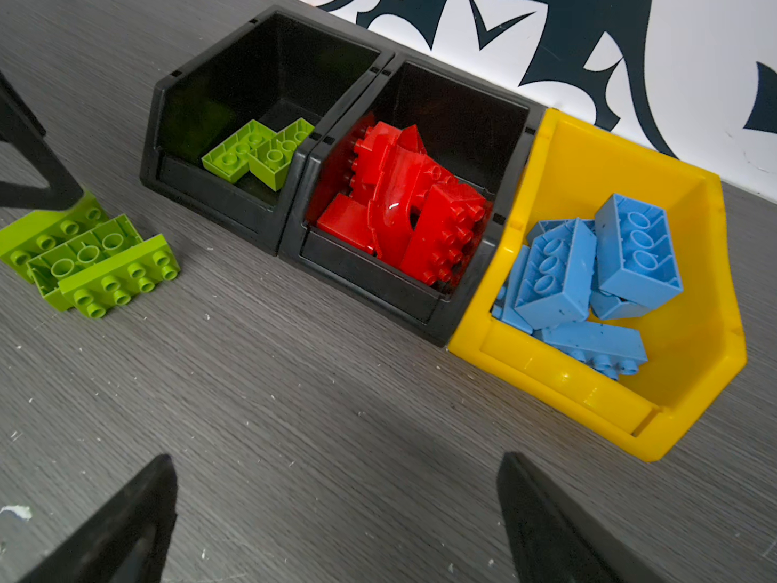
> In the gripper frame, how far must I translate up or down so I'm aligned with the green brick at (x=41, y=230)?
Up: 0.3 cm.
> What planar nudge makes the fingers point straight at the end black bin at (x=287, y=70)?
Left: 6.2 cm, up: 9.0 cm.
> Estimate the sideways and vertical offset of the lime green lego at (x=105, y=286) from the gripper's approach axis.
Left: 15.1 cm, down: 2.2 cm.
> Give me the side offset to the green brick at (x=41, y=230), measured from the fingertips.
Left: 19.9 cm.
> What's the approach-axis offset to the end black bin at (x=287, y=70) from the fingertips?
32.5 cm.
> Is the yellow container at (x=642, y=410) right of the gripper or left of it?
Right.
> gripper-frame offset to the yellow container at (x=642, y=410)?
Right: 15.1 cm, down: 5.7 cm, forward: 7.3 cm.
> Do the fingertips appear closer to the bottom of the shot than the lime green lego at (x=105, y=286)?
Yes.
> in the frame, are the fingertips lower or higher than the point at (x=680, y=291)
Lower.
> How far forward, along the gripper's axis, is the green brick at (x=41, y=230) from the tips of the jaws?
15.1 cm.
